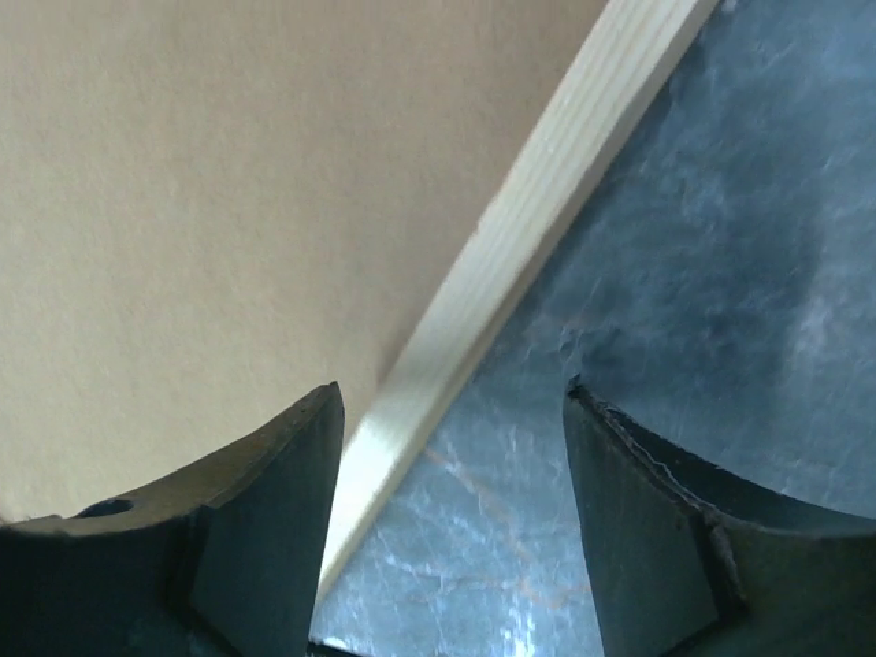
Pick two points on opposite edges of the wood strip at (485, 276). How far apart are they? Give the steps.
True span ≈ 2.0 cm
Edge pixels: (457, 258), (520, 299)
Apparent span = sqrt((520 - 457)^2 + (299 - 258)^2) = 75 px
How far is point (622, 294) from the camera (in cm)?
14.4
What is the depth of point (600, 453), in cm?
11.1
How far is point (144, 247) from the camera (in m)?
0.20
